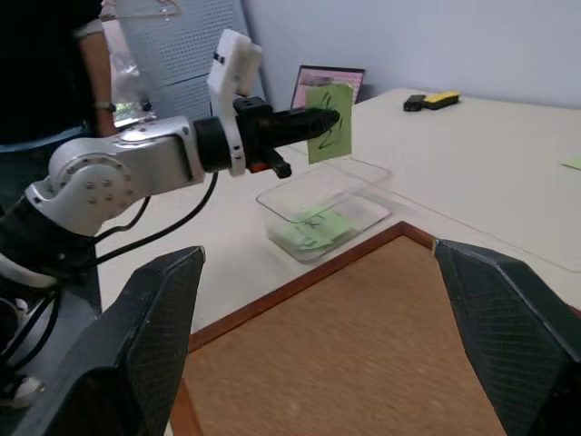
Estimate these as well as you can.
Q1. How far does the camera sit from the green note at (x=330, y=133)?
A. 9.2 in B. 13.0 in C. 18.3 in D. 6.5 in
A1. B. 13.0 in

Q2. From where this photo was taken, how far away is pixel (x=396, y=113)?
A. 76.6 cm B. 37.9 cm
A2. A. 76.6 cm

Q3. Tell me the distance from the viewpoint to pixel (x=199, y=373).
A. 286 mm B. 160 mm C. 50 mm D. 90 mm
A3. A. 286 mm

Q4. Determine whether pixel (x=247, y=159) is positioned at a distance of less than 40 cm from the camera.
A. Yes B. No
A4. A. Yes

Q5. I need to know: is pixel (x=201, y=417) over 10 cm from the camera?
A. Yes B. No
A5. A. Yes

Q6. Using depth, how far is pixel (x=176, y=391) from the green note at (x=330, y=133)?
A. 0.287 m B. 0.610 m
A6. A. 0.287 m

